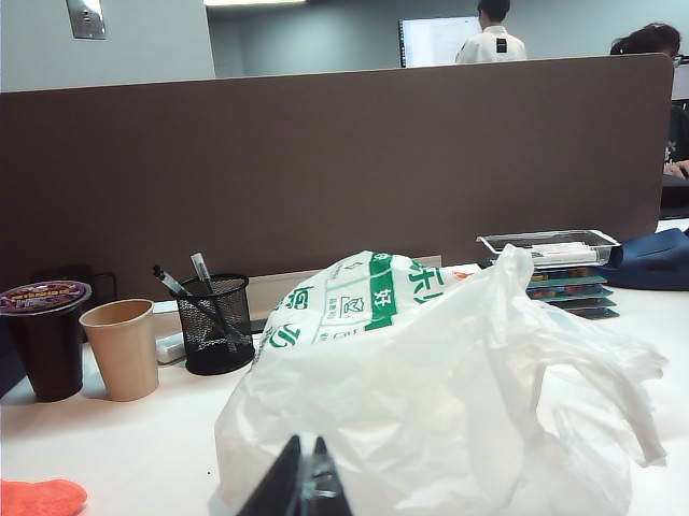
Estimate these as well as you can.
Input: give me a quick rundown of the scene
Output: A white desk in an office, with a crumpled white plastic bag front and center and the tips of a dark gripper at the bottom edge. Two cups and a mesh pen holder sit to the left, and a clear tray on a stack of colorful items is at the right. Behind a dark brown divider, two people are partly visible, one of them near a screen.
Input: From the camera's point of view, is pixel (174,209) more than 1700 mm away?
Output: No
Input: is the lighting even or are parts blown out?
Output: It's bright overall, with the white desk and plastic bag close to washed out in places.
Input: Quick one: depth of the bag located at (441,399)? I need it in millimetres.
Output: Approx. 332 mm
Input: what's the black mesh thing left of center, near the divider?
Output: It's a black mesh pen holder with a couple of pens or markers in it.
